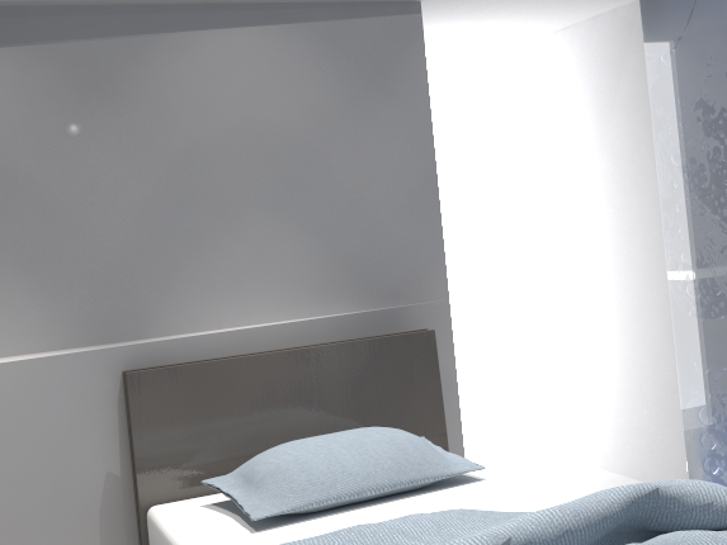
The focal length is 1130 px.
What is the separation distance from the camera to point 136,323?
3.73 m

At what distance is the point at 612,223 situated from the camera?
4.77m

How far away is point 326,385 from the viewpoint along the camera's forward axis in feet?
12.2

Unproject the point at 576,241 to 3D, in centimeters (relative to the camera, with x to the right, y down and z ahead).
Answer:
(97, -14, 507)

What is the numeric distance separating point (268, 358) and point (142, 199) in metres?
0.67

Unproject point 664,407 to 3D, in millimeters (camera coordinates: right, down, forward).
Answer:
(1227, 551, 4568)

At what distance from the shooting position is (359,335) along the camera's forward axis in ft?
12.9

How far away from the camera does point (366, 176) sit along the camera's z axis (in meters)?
3.99

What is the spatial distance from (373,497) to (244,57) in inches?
61.7

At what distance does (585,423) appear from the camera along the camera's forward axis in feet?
17.0

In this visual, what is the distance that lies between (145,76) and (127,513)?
4.58 feet

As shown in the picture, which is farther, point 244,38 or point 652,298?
point 652,298

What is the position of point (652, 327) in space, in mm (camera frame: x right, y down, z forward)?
(1187, 227, 4577)

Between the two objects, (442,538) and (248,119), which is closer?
(442,538)

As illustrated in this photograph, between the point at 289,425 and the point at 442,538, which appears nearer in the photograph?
the point at 442,538

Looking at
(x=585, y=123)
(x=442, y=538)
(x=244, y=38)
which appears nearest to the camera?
(x=442, y=538)

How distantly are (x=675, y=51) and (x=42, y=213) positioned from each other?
7.73 feet

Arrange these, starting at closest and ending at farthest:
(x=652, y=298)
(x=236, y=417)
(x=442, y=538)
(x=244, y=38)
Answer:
(x=442, y=538)
(x=236, y=417)
(x=244, y=38)
(x=652, y=298)

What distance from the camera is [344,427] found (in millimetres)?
3728

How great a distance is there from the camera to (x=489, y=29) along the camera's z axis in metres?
4.83

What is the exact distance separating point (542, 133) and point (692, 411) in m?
1.56

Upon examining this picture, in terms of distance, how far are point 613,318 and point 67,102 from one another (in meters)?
2.48

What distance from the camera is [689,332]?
4.31 metres
